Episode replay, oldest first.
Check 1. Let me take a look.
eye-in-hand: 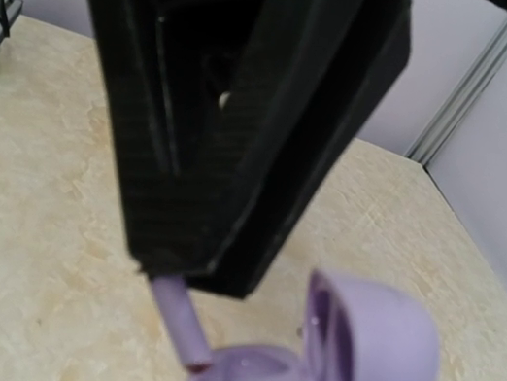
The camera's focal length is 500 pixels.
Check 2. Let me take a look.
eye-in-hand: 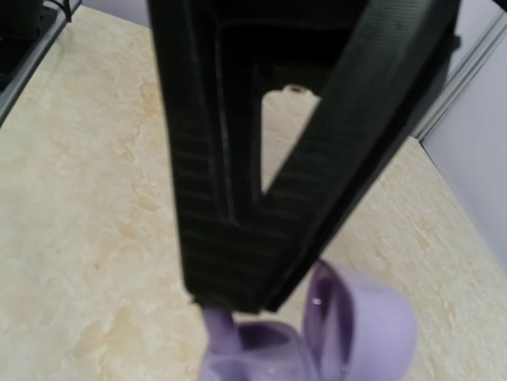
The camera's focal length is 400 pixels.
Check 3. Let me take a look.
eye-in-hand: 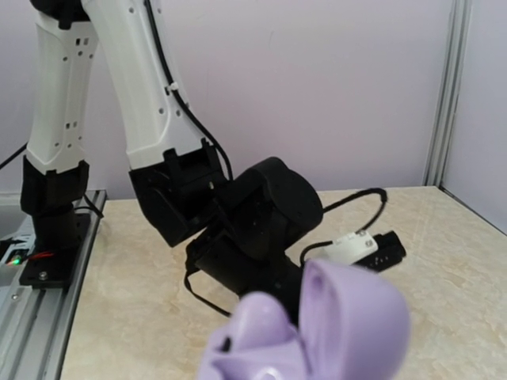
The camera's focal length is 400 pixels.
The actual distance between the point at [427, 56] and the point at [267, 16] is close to 37 cm.
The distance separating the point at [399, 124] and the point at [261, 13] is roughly 39 cm.
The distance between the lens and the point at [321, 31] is 74 cm.
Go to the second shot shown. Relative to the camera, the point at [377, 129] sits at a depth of 7 cm.
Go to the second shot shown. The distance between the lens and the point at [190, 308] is 29 cm.
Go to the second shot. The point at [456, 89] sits 80 cm from the camera.
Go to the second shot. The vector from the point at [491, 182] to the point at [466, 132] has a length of 13 cm.
